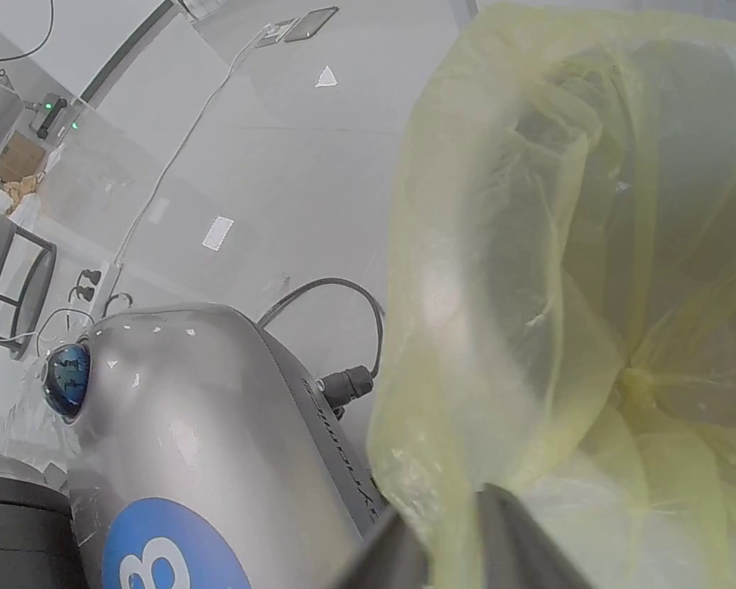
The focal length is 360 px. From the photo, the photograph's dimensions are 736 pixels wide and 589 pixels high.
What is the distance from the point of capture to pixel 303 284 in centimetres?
50.0

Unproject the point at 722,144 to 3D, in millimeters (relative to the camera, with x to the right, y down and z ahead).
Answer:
(165, -76, 114)

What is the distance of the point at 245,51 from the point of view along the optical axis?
103.6 cm

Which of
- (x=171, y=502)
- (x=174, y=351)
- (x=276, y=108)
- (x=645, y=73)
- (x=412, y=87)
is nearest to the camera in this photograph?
(x=645, y=73)

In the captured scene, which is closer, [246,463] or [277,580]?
[277,580]

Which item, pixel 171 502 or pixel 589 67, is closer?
pixel 589 67

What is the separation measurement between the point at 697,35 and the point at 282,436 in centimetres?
26.0

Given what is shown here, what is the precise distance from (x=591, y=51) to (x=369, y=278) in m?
0.351

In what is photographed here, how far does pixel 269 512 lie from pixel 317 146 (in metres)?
0.587

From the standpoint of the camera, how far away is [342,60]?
0.714m

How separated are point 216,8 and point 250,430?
2406mm

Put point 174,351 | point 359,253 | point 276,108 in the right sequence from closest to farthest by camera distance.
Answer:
point 174,351
point 359,253
point 276,108

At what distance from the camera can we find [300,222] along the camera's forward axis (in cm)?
55.2

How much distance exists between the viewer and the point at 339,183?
1.784 ft

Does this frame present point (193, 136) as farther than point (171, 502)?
Yes

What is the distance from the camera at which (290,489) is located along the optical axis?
143 mm

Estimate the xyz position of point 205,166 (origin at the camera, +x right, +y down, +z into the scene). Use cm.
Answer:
(-38.2, -28.9, 81.1)

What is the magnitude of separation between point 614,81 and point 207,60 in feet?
4.926

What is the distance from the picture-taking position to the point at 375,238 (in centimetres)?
46.7

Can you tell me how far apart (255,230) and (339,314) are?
10.17 inches

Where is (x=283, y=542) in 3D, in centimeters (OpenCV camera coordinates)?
(-3.8, 9.7, 12.9)

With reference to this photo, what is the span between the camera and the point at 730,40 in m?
0.083

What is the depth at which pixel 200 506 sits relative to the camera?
5.57 inches
